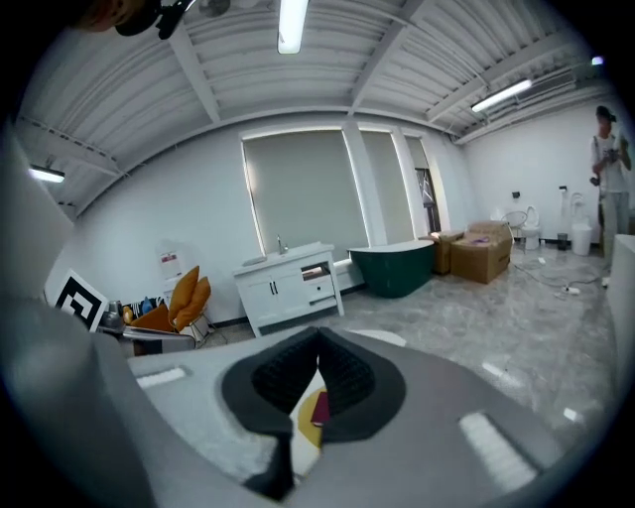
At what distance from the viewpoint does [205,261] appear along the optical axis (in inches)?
62.57

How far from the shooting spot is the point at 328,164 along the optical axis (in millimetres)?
1881

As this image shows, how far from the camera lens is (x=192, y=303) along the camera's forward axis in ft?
3.366

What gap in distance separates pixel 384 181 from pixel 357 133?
2.723ft

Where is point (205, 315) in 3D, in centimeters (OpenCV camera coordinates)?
(-152.2, 74.6, 163.9)

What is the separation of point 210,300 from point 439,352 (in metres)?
2.360

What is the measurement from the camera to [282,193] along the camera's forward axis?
5.891 ft

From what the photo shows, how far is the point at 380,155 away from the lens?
2.021m

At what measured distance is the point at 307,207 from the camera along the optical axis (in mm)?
1886

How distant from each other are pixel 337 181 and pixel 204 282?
6.529ft

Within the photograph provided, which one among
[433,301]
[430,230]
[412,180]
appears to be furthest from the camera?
[430,230]

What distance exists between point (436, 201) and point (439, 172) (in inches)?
22.85

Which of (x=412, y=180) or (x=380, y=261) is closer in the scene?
(x=380, y=261)

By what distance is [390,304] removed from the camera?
1.482m

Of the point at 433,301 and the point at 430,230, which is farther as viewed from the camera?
the point at 430,230

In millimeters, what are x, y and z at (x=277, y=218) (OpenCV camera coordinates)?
(-548, -504, 1821)

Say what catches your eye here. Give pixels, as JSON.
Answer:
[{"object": "book", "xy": [317, 406]}]

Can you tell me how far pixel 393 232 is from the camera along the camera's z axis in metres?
2.207
